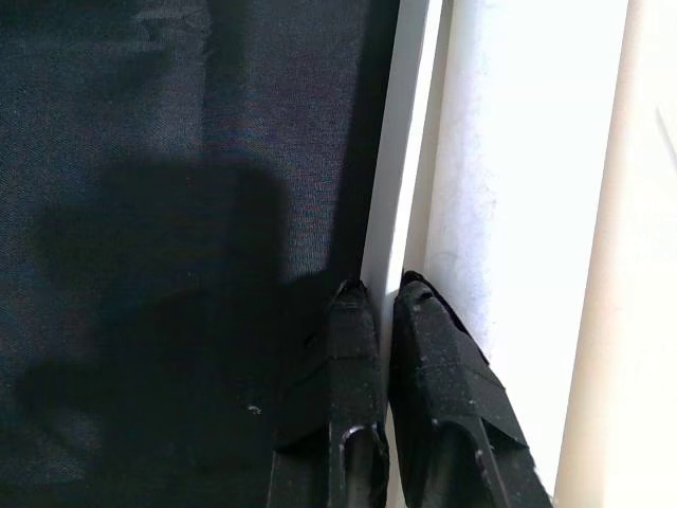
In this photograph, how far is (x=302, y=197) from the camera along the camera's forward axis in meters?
0.125

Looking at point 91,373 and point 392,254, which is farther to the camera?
point 91,373

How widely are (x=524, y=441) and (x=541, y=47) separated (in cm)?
8.6

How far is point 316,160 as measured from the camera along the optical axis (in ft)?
0.411

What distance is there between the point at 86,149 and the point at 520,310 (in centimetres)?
12.1

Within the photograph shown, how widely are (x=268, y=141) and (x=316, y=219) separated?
27 millimetres

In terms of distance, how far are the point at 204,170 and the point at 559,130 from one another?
0.303 feet

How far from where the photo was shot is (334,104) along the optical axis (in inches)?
4.98

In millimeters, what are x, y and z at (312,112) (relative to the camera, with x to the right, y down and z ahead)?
(-8, -40, 126)

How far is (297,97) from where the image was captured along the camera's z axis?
0.125 meters

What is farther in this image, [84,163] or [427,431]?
[84,163]

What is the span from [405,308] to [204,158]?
0.251 ft

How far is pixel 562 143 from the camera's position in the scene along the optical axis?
0.324 ft

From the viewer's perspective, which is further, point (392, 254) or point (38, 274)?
point (38, 274)

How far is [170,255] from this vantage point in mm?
121

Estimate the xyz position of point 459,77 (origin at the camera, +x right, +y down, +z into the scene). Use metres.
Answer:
(0.027, -0.039, 0.097)

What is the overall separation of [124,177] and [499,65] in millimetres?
102

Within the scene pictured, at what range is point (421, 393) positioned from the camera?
6.4cm

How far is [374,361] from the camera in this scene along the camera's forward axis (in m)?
0.069

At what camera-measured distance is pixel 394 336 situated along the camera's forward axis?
0.268 feet

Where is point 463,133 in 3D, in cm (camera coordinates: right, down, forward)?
(2.8, -2.6, 9.6)
